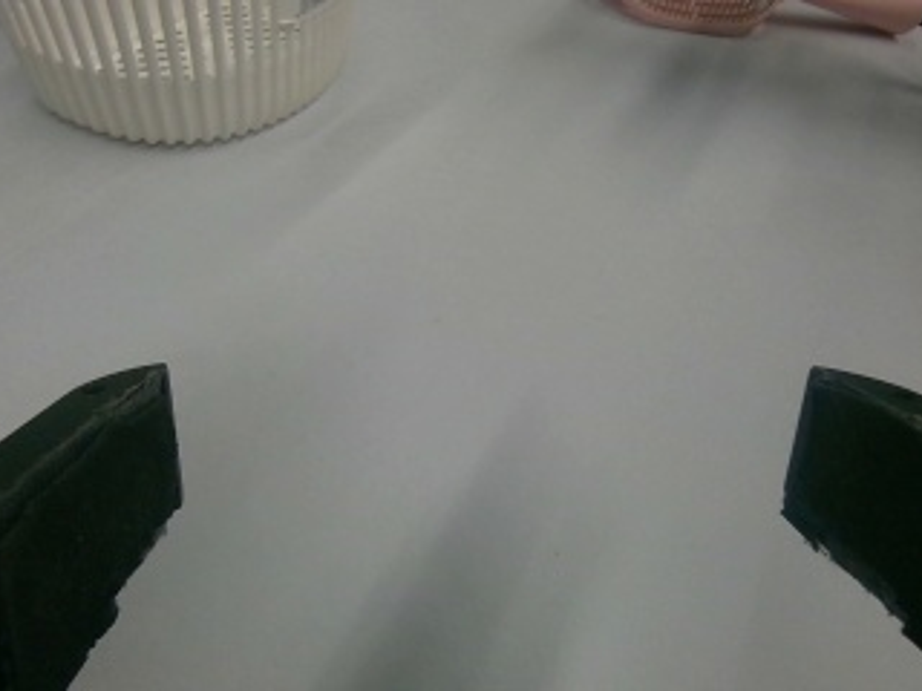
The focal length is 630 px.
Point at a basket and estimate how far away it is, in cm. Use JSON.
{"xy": [157, 70], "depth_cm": 22.5}
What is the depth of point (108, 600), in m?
0.075
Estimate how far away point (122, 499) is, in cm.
7.7
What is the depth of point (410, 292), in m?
0.227
